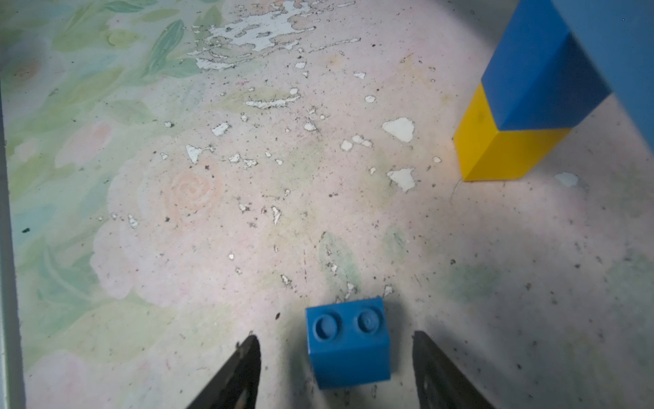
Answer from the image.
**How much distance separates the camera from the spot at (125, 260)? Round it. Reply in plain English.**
The spot at (125, 260) appears at a camera distance of 5 inches.

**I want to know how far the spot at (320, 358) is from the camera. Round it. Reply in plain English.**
From the viewpoint of this photo, the spot at (320, 358) is 3 inches away.

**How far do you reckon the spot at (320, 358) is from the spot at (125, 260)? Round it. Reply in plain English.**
The actual distance between the spot at (320, 358) and the spot at (125, 260) is close to 5 inches.

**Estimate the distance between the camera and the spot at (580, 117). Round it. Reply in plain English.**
The photo places the spot at (580, 117) at a depth of 4 inches.

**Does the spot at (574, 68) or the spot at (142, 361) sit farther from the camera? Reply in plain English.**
Of the spot at (574, 68) and the spot at (142, 361), the camera is farther from the spot at (142, 361).

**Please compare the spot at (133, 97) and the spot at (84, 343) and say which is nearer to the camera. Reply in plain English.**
Out of the spot at (133, 97) and the spot at (84, 343), closest to the camera is the spot at (84, 343).

